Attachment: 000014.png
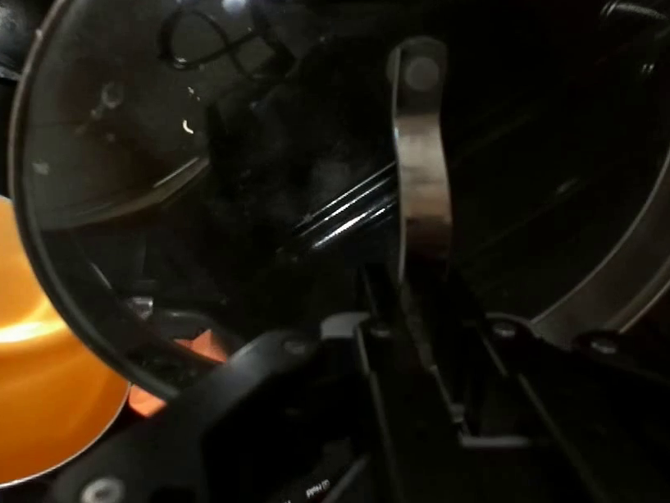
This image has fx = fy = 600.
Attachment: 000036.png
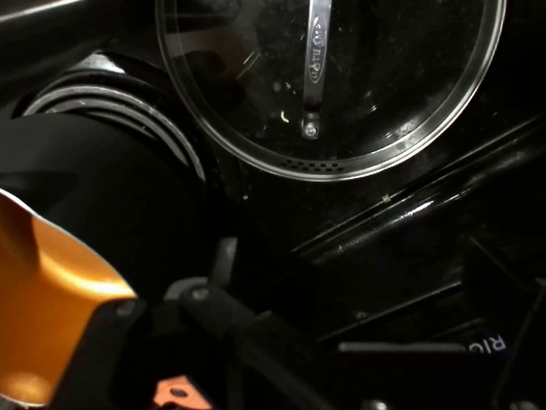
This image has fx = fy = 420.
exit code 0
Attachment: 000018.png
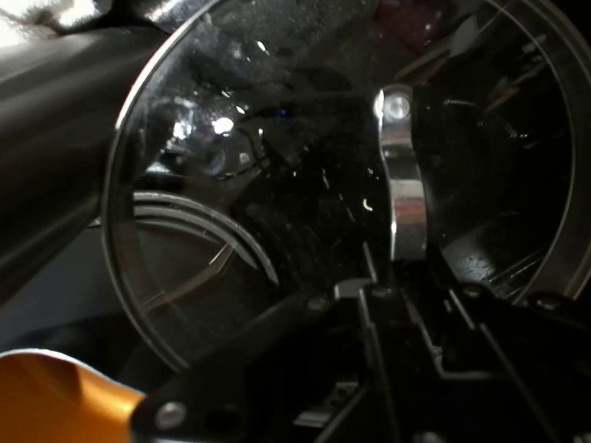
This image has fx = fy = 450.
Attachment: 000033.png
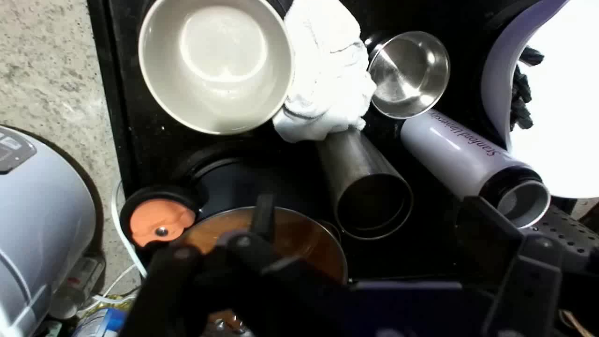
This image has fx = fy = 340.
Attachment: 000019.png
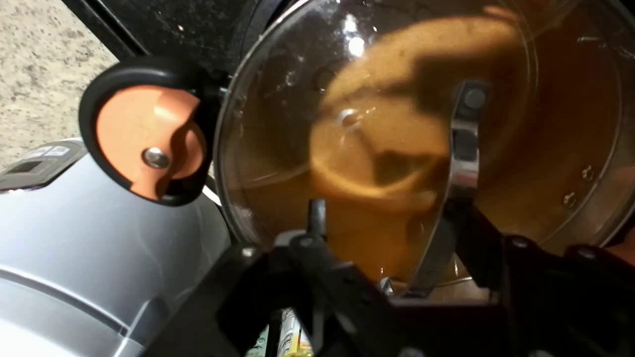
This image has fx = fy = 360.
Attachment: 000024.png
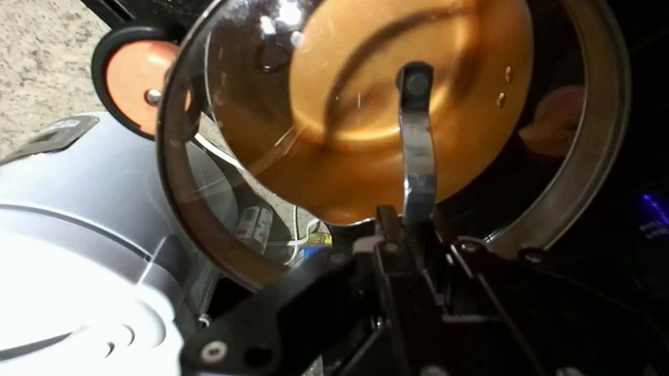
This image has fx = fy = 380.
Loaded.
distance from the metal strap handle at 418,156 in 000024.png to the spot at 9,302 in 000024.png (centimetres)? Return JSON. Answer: {"value_cm": 36.2}
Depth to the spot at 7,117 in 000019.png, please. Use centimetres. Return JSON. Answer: {"value_cm": 41.8}
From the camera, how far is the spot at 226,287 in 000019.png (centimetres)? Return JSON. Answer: {"value_cm": 9.9}
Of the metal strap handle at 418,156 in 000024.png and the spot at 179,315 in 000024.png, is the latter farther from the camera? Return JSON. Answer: {"value": true}
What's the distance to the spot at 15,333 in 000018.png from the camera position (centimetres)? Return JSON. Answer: {"value_cm": 23.0}
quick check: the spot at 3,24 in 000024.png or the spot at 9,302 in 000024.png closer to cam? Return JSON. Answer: {"value": "spot at 9,302 in 000024.png"}
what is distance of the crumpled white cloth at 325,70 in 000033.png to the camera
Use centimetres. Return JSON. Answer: {"value_cm": 42.8}
